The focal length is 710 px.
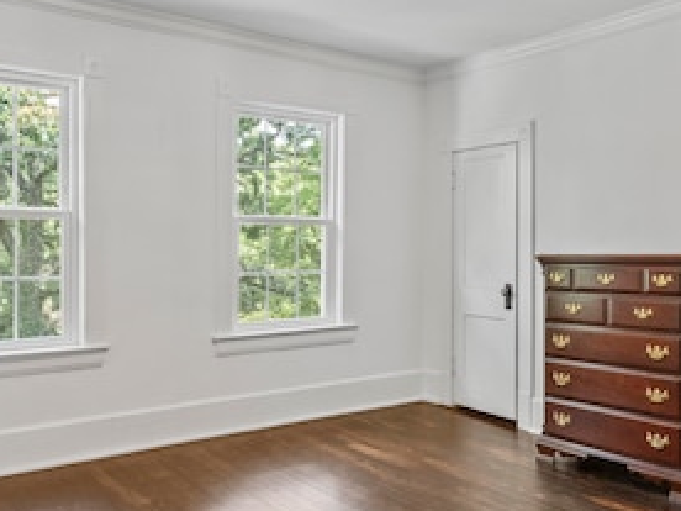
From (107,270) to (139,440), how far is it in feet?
3.23

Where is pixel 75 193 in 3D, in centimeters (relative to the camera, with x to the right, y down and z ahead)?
(-144, -33, 380)

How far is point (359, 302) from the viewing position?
506 cm

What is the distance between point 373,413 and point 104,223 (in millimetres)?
2283

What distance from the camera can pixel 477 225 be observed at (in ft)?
16.5

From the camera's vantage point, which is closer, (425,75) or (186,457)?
(186,457)

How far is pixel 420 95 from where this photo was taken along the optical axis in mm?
5387

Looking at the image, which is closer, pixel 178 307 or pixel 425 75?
pixel 178 307

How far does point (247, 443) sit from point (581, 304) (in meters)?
2.04

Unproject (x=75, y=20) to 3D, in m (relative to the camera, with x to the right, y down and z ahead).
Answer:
(-1.42, -1.24, 3.74)

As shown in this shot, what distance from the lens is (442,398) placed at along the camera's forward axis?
17.3 feet

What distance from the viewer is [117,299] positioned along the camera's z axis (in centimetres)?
392

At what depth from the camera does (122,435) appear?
3922 millimetres

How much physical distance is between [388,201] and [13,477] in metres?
3.03

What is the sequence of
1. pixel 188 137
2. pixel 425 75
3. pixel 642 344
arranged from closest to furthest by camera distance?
pixel 642 344 → pixel 188 137 → pixel 425 75

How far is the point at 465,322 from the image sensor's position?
202 inches

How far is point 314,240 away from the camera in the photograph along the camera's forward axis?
4916 mm

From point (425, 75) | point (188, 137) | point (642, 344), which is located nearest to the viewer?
point (642, 344)

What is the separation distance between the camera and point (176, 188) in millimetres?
4139

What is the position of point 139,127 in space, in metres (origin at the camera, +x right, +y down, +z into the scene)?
(-1.14, -0.72, 3.99)

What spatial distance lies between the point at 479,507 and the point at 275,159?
2.53m

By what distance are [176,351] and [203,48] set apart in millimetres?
1814

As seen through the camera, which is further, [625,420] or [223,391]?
[223,391]
